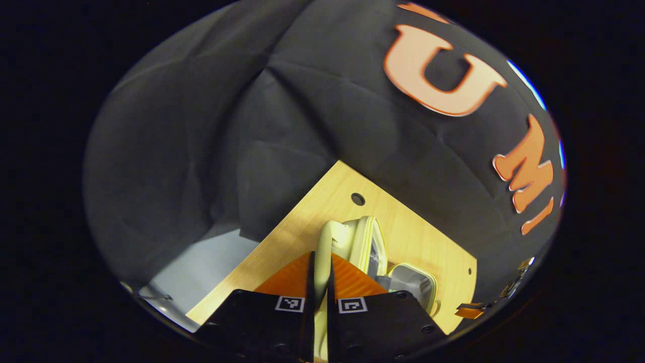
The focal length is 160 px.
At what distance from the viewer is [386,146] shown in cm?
50.0

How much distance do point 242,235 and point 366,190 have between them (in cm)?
95.3

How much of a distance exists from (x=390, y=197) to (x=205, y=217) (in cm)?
94.6

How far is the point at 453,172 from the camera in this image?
0.428 m

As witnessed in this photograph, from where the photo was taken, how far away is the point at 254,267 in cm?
26.6

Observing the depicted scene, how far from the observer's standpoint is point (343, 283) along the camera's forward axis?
3.52 inches

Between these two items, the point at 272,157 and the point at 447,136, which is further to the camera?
the point at 272,157

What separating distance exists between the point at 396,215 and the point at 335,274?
56.6 cm

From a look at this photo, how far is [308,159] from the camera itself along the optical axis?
67.0cm

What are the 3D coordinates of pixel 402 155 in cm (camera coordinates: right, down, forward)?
(27.6, -11.4, 49.1)

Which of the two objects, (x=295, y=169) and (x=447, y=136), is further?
(x=295, y=169)

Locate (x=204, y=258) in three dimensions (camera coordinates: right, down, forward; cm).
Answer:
(-82.4, 59.2, 79.7)

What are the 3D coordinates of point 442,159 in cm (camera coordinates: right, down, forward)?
(40.4, -9.5, 42.4)

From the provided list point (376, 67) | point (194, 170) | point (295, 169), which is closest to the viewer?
point (376, 67)

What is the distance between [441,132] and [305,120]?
1.546ft

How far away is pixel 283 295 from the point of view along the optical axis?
0.071 m

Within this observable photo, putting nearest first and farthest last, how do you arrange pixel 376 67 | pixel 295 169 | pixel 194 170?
pixel 376 67
pixel 194 170
pixel 295 169

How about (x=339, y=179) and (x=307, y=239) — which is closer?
(x=307, y=239)

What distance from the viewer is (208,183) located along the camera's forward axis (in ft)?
1.977

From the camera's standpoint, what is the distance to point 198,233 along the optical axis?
72.1cm

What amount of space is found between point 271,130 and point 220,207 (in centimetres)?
57.4

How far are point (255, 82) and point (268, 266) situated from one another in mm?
662

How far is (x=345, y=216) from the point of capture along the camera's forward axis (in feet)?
1.525
